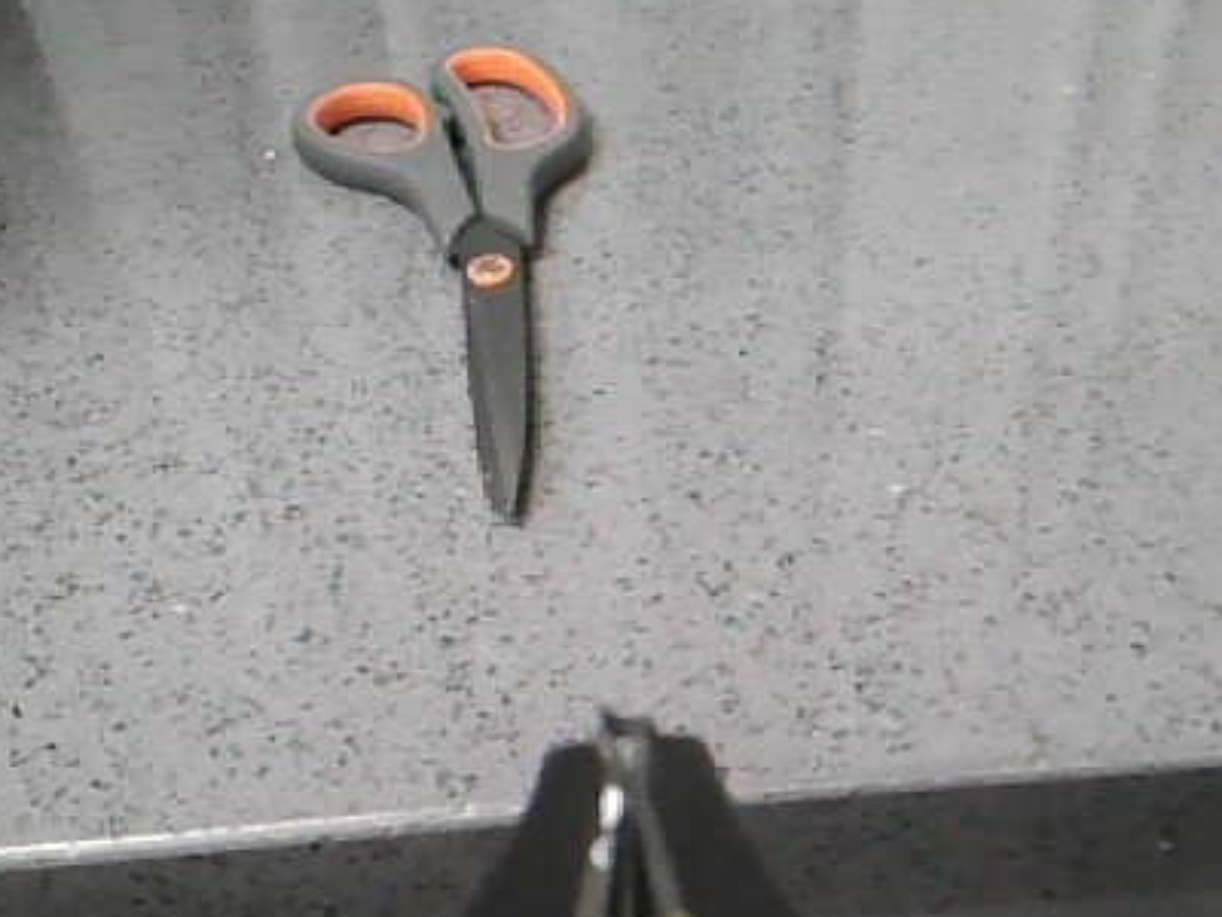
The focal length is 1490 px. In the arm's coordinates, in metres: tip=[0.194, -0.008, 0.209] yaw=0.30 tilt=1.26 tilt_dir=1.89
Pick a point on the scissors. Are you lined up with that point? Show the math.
Scissors: pixel (471, 160)
Going straight down, the gripper lands: below the image
Error right in the image ≈ -0.045 m
Error up in the image ≈ 0.292 m
Image right, in the arm's axes = (cos(yaw), sin(yaw)) = (cos(0.30), sin(0.30)) = (0.955, 0.296)
Image up, in the arm's axes = (-sin(yaw), cos(yaw)) = (-0.296, 0.955)
Move = error right × image right + error up × image up = -0.045 × (0.955, 0.296) + 0.292 × (-0.296, 0.955) = (-0.129, 0.266) m
Target = tip + move = (0.194, -0.008) + (-0.129, 0.266) = (0.065, 0.258) m
Length of the move = √((-0.129)² + 0.266²) = 0.296 m
Lined up (within 0.02 m)? 0.296 ≥ 0.02, so no
